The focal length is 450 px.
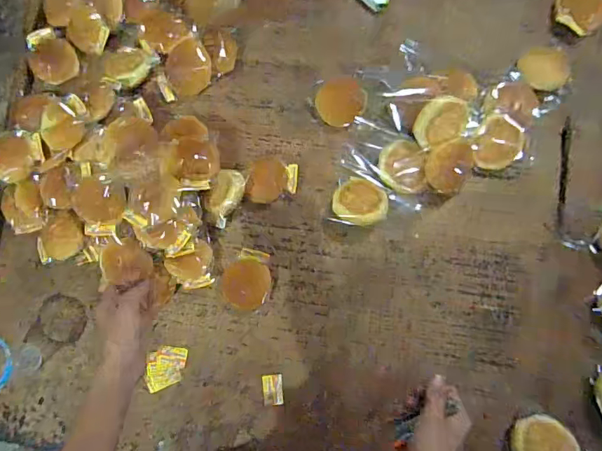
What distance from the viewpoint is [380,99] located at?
2.942 ft

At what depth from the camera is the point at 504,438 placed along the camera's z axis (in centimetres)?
78.2

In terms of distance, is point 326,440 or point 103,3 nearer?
point 326,440

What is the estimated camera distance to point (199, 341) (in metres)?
0.819

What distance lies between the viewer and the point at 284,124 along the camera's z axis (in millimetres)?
913

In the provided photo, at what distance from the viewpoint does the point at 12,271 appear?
0.825 m

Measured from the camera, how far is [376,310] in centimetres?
83.6

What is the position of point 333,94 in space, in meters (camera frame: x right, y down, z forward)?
(0.058, -0.245, 0.909)

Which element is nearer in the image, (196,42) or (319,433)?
(319,433)

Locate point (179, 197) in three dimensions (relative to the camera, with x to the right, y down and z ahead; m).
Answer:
(-0.217, -0.048, 0.783)

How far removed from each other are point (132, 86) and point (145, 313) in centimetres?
45.1

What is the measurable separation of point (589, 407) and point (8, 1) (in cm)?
132.7

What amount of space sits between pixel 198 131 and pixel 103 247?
0.282 m

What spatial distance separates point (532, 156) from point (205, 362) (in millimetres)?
703

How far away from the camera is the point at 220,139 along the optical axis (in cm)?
90.3

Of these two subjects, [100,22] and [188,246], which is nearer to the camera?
[188,246]

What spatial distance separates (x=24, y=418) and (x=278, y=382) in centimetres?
50.3

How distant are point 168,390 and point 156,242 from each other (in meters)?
0.281

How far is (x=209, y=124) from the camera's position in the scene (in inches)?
35.39

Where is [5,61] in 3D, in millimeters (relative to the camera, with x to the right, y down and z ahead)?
(-595, -326, 882)

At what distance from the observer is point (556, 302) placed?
0.840 m
